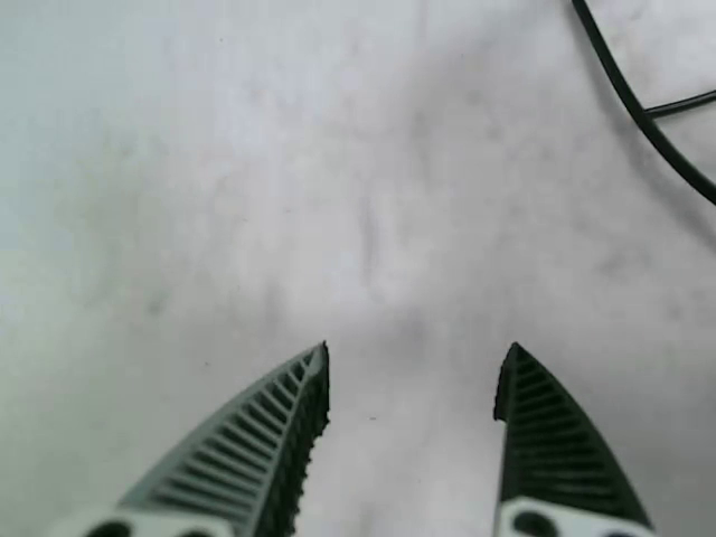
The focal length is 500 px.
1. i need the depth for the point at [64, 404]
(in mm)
173
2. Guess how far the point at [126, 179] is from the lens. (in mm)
185
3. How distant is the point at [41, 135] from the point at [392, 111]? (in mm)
134
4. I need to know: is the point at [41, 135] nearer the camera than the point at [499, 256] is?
Nope.
